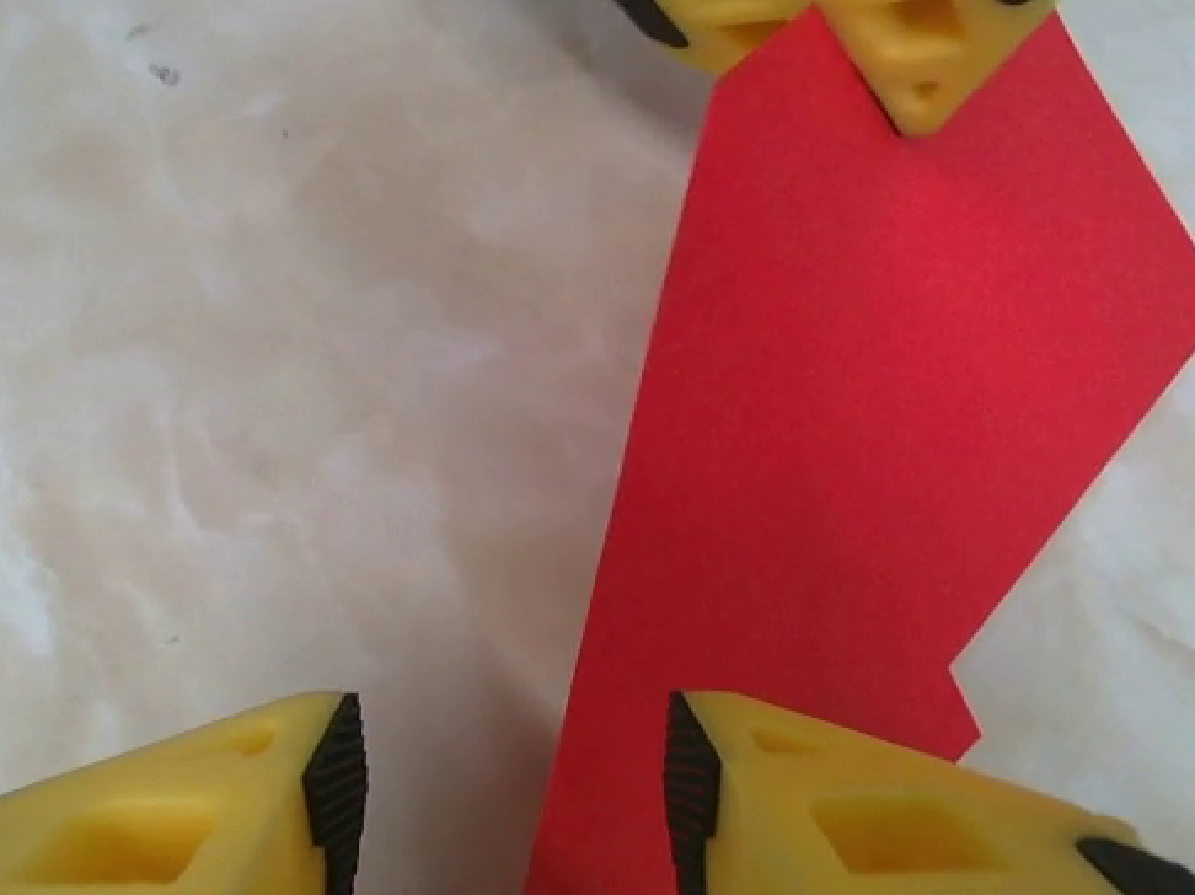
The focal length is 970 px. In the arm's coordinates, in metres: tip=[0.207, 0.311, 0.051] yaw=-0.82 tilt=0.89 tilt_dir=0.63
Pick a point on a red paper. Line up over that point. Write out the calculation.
Red paper: pixel (918, 333)
Where the gripper would land: (471, 762)
Error right in the image ~ 0.059 m
Error up in the image ~ 0.054 m
Image right, in the arm's axes = (cos(yaw), sin(yaw)) = (cos(-0.82), sin(-0.82)) = (0.682, -0.731)
Image up, in the arm's axes = (-sin(yaw), cos(yaw)) = (0.731, 0.682)
Move = error right * image right + error up * image up = 0.059 * (0.682, -0.731) + 0.054 * (0.731, 0.682) = (0.080, -0.006) m
Goal = tip + move = (0.207, 0.311) + (0.080, -0.006) = (0.287, 0.305) m
Length of the move = sqrt(0.080**2 + (-0.006)**2) = 0.080 m
Already lined up (within 0.02 m)? 0.080 >= 0.02, so no
